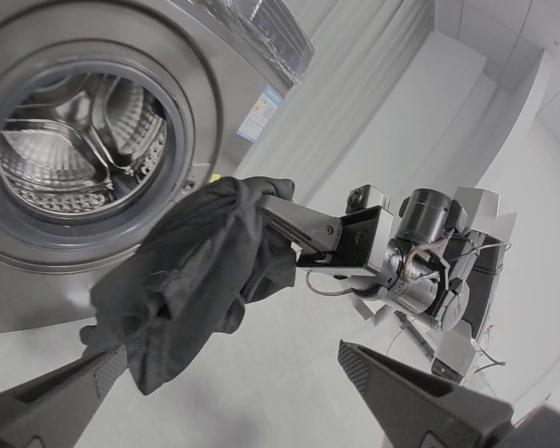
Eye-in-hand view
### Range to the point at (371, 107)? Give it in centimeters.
About 214.7 centimeters from the camera.

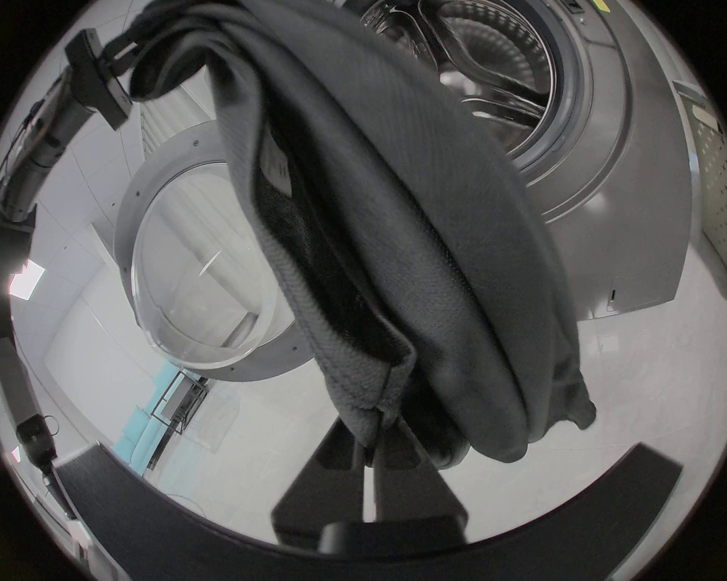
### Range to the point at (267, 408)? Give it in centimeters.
About 76.4 centimeters from the camera.

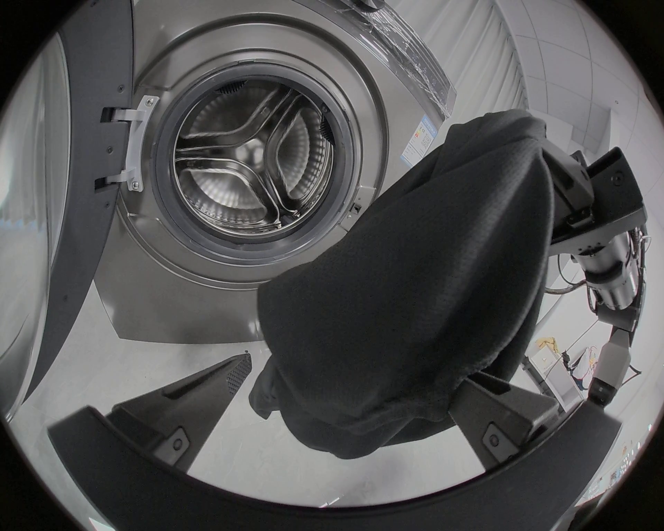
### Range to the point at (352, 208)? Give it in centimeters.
About 35.9 centimeters from the camera.

